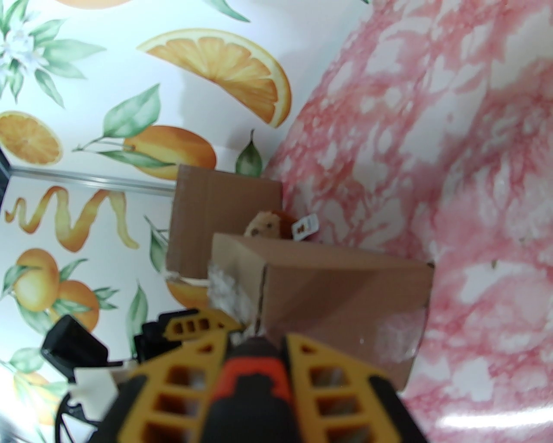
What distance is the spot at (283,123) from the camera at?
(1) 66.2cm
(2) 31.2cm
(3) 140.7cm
(1)
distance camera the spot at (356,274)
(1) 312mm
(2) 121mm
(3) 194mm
(3)
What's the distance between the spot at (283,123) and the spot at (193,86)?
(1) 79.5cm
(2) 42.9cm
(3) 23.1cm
(3)
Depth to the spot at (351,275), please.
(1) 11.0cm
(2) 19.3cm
(2)
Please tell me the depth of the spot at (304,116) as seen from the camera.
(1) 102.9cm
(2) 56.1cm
(2)
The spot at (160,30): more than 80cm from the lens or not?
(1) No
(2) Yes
(1)
